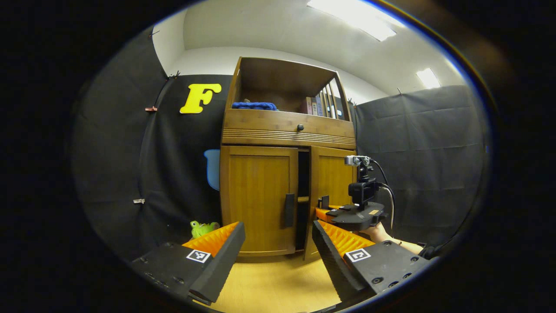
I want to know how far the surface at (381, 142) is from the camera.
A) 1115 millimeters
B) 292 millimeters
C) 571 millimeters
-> A)
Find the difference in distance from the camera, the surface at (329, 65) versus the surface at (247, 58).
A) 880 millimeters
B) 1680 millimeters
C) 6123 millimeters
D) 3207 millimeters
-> A)
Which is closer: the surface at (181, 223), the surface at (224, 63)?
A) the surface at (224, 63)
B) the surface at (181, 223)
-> B)
